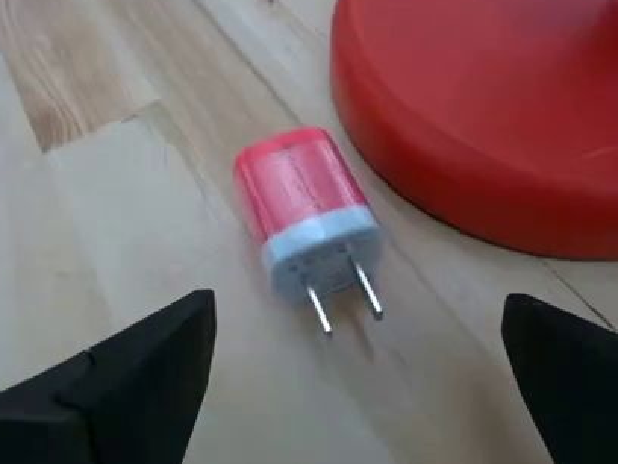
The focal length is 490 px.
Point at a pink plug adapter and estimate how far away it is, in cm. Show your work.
Pixel: (306, 206)
Edge pixels: (262, 252), (371, 212)
Size in the image = sqrt((371 - 262)^2 + (252 - 212)^2) = 116 px
Physical size: about 2.7 cm
Distance from the camera = focal length * physical size / size in the image = 490 * 2.7 / 116 = 11.4 cm
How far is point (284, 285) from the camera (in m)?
0.120
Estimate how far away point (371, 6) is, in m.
0.159
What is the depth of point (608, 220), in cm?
12.1
